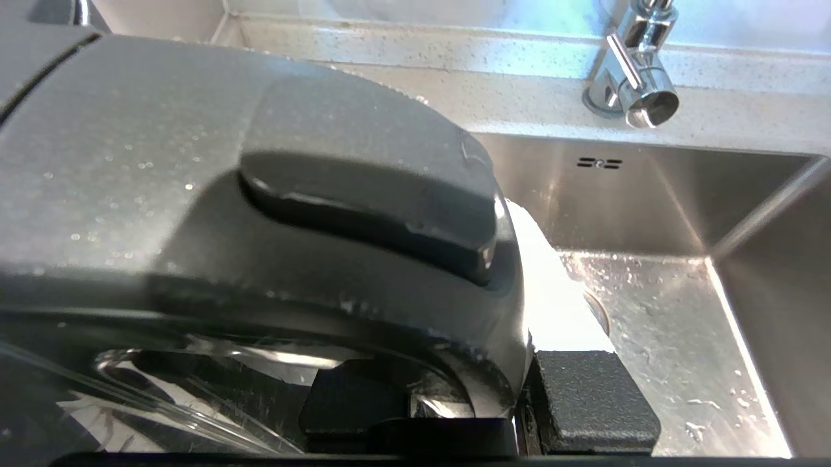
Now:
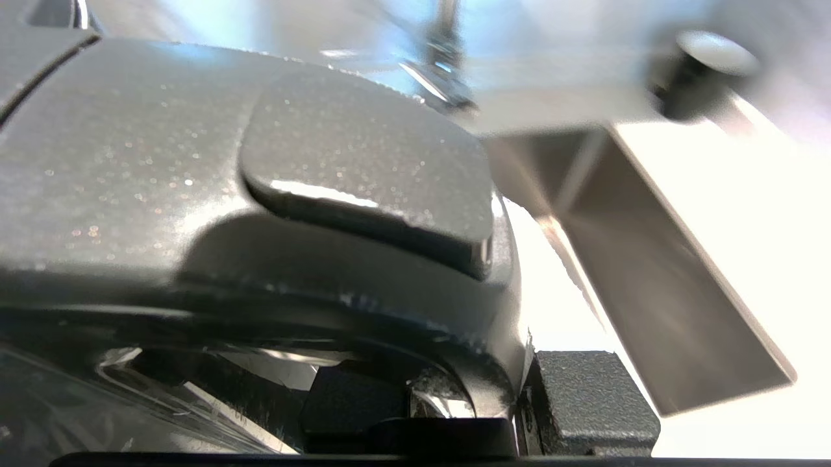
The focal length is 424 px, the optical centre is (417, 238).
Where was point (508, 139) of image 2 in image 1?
[696, 153]
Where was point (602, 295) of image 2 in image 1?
[765, 371]
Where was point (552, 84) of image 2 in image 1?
[764, 90]
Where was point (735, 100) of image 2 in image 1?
out of view
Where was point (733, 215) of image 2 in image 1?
out of view
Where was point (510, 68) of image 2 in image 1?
[714, 61]
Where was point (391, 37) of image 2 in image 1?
out of view
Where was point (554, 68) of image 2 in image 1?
[774, 69]
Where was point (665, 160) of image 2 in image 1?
out of view
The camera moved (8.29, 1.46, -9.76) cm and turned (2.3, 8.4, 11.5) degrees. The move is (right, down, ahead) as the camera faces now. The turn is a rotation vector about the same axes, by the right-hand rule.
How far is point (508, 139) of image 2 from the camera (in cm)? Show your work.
In image 1: (696, 153)
Lens distortion: small
Without the rotation = (696, 153) rotated by (-2.3, -8.4, -11.5) degrees = (594, 133)
Disparity in x = 594 - 508 = 86 px
Pixels from centre = 594 - 417 = 177 px
Depth = (focal length * move right - pixels from centre * move ahead) / disparity = (424 * 8.29 - 177 * (-9.76)) / 86 = (3514.96 - (-1727.52)) / 86 = 5242.48 / 86 = 61.0 cm
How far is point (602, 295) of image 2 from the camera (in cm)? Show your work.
In image 1: (765, 371)
Lens distortion: small
Without the rotation = (765, 371) rotated by (-2.3, -8.4, -11.5) degrees = (693, 315)
Disparity in x = 693 - 602 = 91 px
Pixels from centre = 693 - 417 = 276 px
Depth = (focal length * move right - pixels from centre * move ahead) / disparity = (424 * 8.29 - 276 * (-9.76)) / 91 = (3514.96 - (-2693.76)) / 91 = 6208.72 / 91 = 68.2 cm
